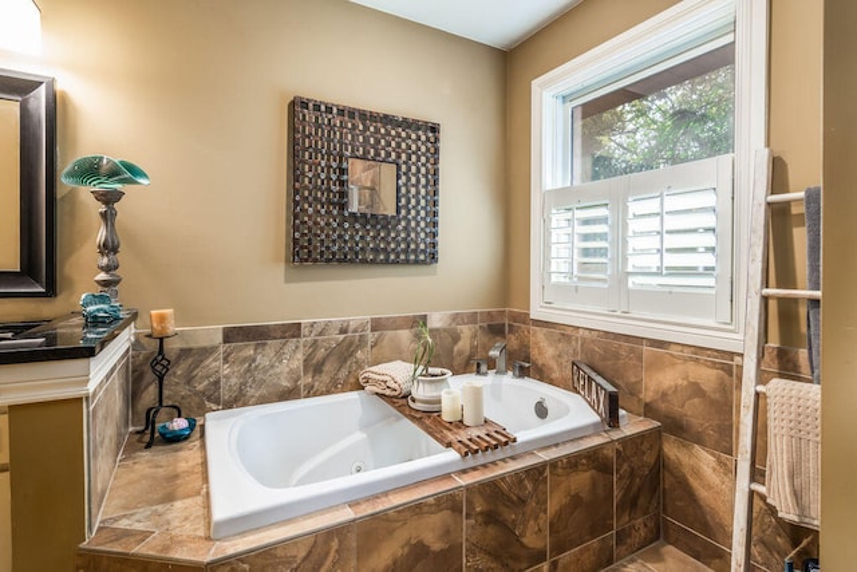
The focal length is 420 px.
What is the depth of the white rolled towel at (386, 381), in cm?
210.9
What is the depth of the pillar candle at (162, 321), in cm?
167.4
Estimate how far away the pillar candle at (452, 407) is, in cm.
176.2
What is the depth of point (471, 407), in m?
1.71
